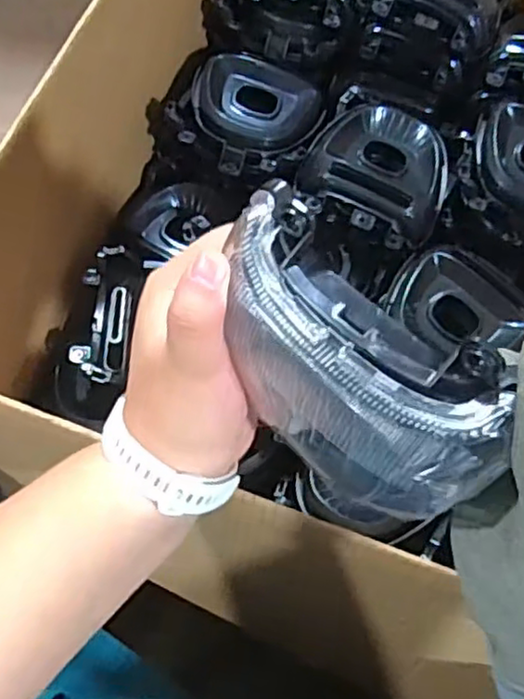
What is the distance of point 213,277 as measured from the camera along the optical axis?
23.8 cm

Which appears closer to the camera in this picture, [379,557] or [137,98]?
[379,557]

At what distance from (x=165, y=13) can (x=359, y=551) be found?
1.689 ft

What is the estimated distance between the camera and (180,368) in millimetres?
254

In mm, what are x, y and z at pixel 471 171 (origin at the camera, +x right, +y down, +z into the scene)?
(187, -158, 585)

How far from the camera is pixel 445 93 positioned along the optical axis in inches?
25.90

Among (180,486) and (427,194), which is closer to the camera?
(180,486)

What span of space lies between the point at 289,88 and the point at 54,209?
25.6cm

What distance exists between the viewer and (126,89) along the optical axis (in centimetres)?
60.0

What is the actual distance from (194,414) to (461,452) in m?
0.105

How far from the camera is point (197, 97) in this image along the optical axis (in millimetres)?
632

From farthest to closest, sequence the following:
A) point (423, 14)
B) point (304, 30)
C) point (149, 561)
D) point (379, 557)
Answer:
point (304, 30)
point (423, 14)
point (379, 557)
point (149, 561)

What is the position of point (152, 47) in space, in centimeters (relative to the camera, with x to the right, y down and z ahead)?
(-10.2, -28.3, 62.4)

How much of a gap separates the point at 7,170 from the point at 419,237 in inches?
13.52

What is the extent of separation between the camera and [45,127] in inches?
19.12

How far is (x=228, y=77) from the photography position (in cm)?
63.6

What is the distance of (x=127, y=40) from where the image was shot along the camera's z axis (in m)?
0.566

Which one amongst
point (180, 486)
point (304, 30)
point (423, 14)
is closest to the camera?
point (180, 486)

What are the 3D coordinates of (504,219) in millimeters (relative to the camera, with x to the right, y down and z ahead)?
(215, -115, 581)

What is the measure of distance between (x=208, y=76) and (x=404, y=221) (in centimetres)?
23.5

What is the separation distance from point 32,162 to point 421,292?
33.3 cm

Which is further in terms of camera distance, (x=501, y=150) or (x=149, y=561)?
(x=501, y=150)

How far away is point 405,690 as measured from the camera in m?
0.475
